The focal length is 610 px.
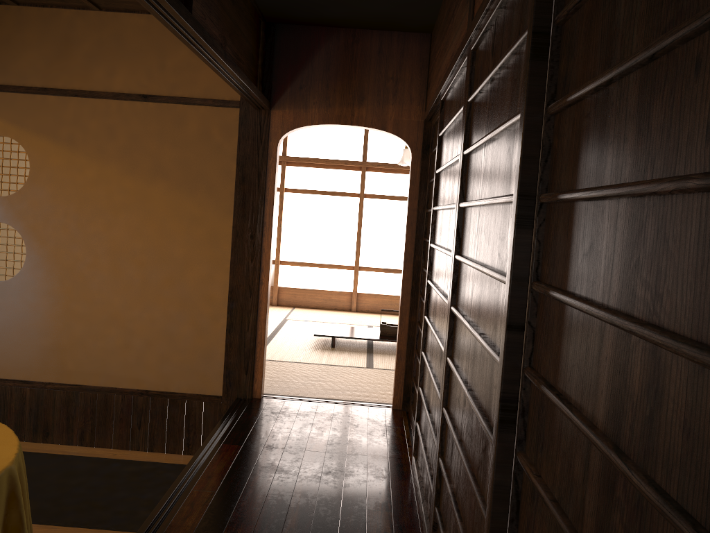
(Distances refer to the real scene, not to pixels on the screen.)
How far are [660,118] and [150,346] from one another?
4.03 meters

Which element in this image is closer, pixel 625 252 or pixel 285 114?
pixel 625 252

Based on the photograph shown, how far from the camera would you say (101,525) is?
10.9ft

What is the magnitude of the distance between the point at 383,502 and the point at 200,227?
7.45ft

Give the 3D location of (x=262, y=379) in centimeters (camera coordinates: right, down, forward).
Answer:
(-65, 91, 430)

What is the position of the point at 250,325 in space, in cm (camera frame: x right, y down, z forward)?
(-73, 54, 428)

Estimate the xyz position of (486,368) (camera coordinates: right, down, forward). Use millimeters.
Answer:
(353, 323, 1651)

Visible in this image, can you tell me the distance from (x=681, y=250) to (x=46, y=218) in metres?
4.36

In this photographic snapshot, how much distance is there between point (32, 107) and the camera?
13.9 ft

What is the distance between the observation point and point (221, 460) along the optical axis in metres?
3.22

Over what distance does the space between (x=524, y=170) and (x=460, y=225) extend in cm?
93

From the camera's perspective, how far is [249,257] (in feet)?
13.9

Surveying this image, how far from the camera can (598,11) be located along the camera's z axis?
1113 millimetres

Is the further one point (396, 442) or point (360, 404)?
point (360, 404)

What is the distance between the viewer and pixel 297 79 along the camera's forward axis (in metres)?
4.19

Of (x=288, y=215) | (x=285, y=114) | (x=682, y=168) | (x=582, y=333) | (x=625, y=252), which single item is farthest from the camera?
(x=288, y=215)

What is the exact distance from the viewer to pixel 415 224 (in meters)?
4.21

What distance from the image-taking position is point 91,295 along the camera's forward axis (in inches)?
169

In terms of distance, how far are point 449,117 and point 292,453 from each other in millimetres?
1975

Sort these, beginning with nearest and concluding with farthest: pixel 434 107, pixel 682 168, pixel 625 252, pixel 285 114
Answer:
pixel 682 168, pixel 625 252, pixel 434 107, pixel 285 114

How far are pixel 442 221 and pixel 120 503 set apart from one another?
2.49 m

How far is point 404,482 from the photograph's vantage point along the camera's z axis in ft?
10.2

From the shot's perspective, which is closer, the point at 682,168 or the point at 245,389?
the point at 682,168
